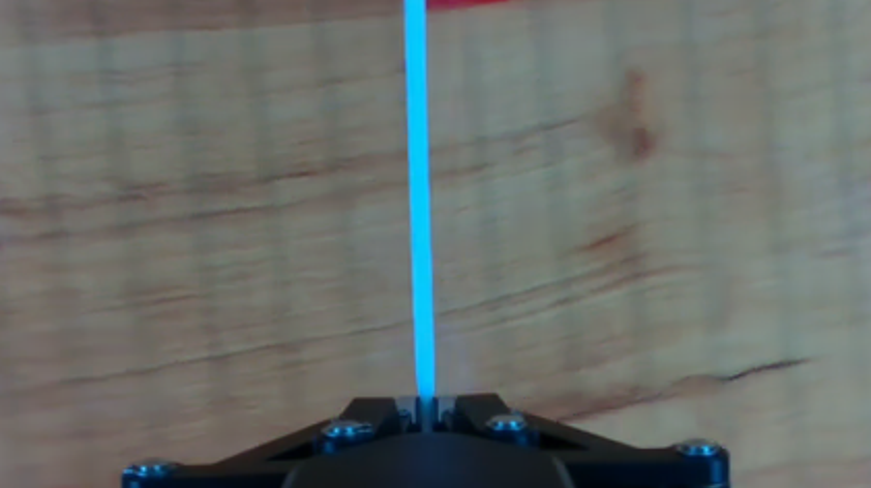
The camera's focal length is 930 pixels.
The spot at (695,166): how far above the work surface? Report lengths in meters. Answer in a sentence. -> Its height is 0.000 metres.
